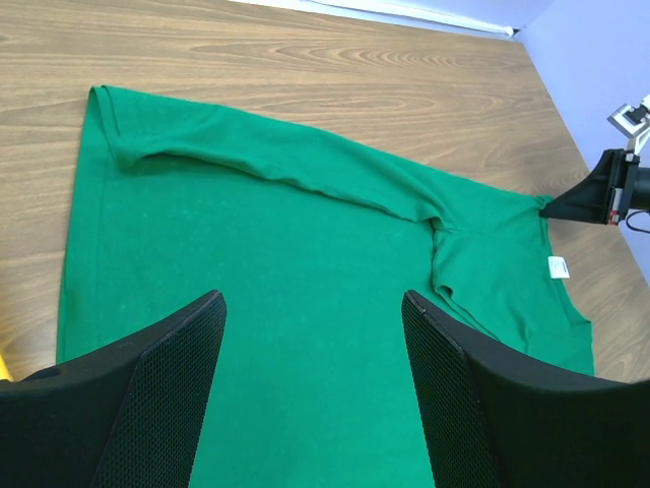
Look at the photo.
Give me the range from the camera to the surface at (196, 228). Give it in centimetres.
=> Approximately 33.6 centimetres
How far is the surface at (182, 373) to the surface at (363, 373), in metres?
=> Approximately 0.281 metres
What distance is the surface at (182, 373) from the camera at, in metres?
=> Approximately 0.107 metres
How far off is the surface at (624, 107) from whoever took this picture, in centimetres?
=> Approximately 51.1 centimetres
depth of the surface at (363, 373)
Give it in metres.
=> Approximately 0.367 metres
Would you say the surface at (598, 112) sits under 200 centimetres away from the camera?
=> Yes
